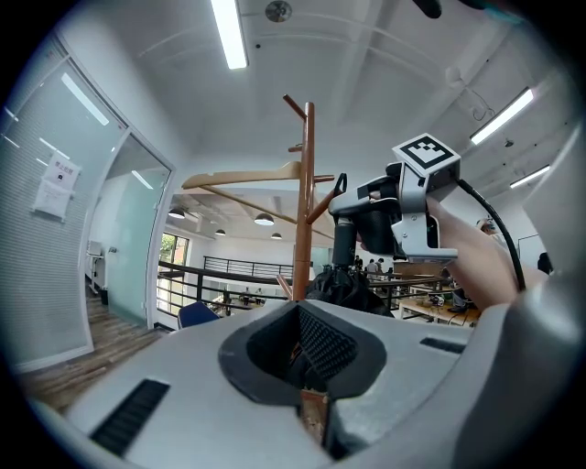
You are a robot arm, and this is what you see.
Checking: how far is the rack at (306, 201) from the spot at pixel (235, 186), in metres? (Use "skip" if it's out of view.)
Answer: Taking depth into account, the rack at (306, 201) and the spot at pixel (235, 186) are 1.85 m apart.
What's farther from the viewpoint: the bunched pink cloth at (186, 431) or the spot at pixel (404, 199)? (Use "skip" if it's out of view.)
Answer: skip
